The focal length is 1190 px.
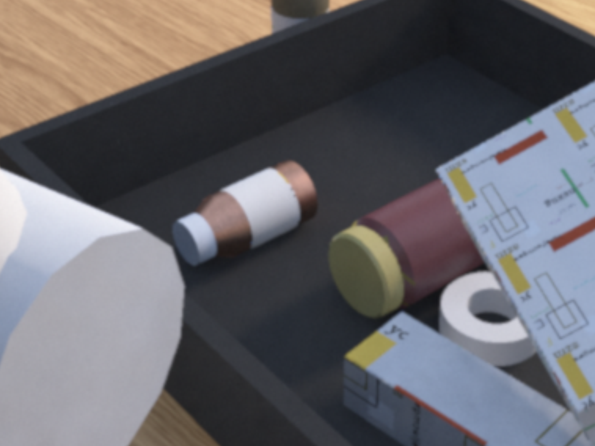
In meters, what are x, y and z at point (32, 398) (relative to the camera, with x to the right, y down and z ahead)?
(-0.090, 0.059, 0.406)

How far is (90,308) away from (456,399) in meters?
0.260

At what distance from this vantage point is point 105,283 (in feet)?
1.380

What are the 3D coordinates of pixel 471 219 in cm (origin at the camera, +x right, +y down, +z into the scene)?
(9.1, -0.2, 62.0)

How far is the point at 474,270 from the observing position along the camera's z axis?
758 millimetres

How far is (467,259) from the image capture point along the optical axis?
2.363 ft

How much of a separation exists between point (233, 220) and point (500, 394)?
8.44 inches

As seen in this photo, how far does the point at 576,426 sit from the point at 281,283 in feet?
0.737

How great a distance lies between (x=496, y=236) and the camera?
608 millimetres

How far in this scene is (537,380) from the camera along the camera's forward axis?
0.680m

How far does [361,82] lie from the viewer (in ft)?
3.042

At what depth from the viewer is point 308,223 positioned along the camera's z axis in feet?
2.623

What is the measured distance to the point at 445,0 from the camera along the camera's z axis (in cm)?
94.2

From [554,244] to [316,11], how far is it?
367mm
